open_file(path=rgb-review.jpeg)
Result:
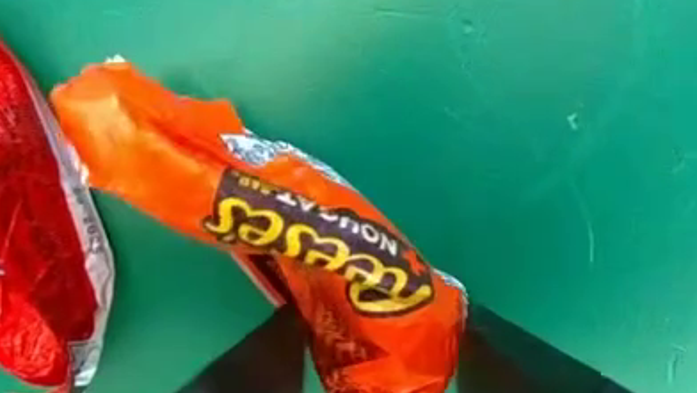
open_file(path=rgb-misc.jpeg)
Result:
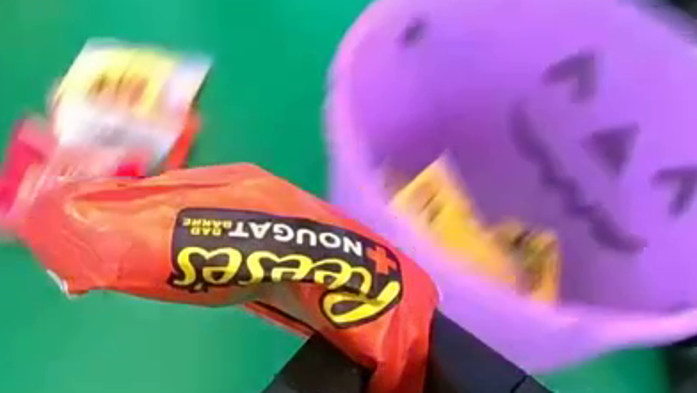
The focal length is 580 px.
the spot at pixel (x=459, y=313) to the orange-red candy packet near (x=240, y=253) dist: 137 mm
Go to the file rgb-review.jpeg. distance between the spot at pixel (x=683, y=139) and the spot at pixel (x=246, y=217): 77 mm
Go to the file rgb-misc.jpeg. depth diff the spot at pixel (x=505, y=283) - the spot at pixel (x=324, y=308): 219 mm
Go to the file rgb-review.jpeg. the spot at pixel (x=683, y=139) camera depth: 104 mm
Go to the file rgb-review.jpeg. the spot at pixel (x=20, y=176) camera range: 91 mm
